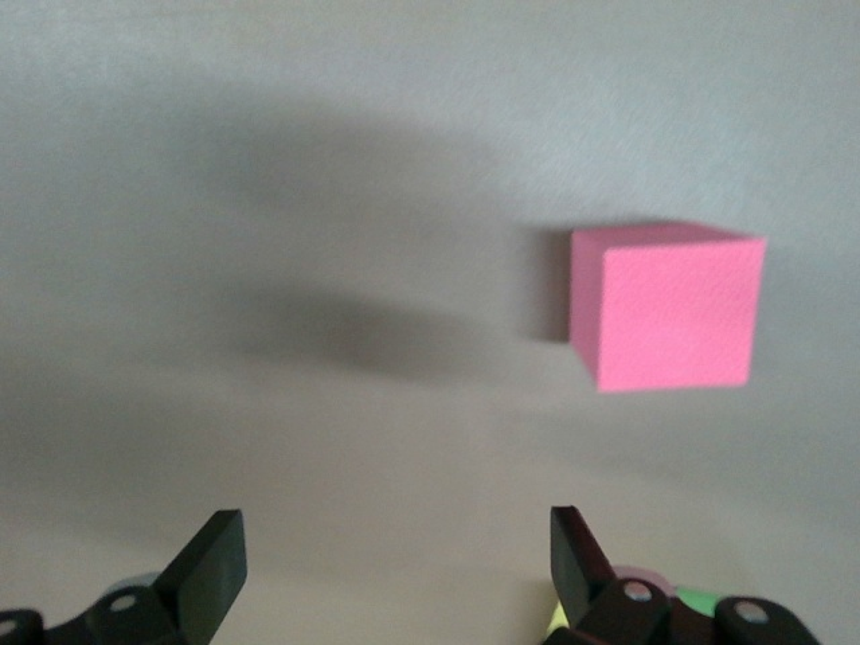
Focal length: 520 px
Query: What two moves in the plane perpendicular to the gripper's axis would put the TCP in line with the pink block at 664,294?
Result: Right: 101 millimetres, then up: 67 millimetres.
